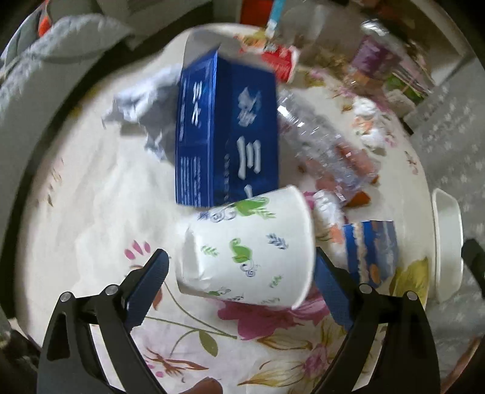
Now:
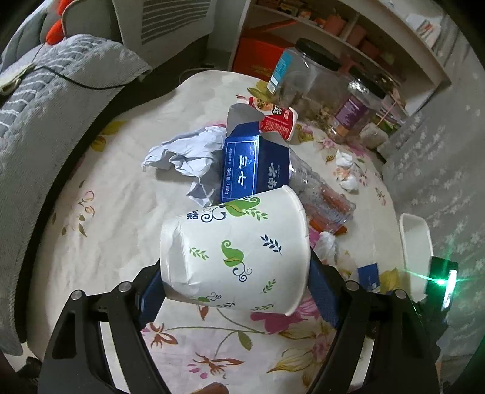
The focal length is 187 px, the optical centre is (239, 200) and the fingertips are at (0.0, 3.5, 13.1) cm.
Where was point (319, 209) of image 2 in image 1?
[332, 169]
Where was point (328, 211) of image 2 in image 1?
[344, 172]
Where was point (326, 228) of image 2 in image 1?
[340, 192]
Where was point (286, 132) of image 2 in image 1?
[285, 73]
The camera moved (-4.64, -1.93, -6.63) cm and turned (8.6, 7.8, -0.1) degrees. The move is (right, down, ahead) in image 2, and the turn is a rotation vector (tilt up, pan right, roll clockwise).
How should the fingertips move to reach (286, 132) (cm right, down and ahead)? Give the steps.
Match in image 1: (285, 73)
Lens distortion: too large to triangulate
Estimated depth ≈ 28.5 cm
Right of the camera ≈ 7.8 cm
Down from the camera ≈ -11.1 cm
Offset = (right, down, depth) − fingertips = (7.8, -11.1, 28.5) − (0.0, 3.5, 13.1) = (7.8, -14.6, 15.4) cm
If I closed now, would that point be between the fingertips? no
